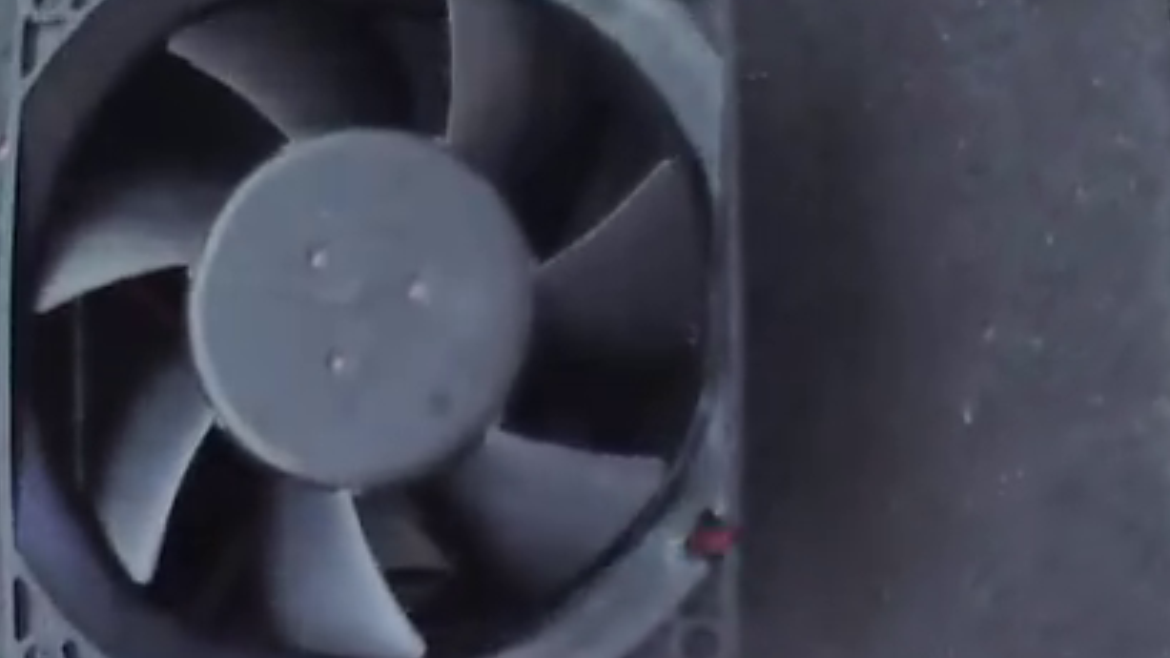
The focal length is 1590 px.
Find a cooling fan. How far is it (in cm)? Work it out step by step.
Pixel: (376, 310)
Edge pixels: (6, 325), (735, 305)
Span in the image = sqrt((735 - 6)^2 + (325 - 305)^2) = 729 px
Real span: about 9.3 cm
Depth = focal length * real span / span in the image = 1590 * 9.3 / 729 = 20.3 cm
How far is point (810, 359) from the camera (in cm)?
22.5
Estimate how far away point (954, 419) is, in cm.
22.7
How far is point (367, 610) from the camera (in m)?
0.195
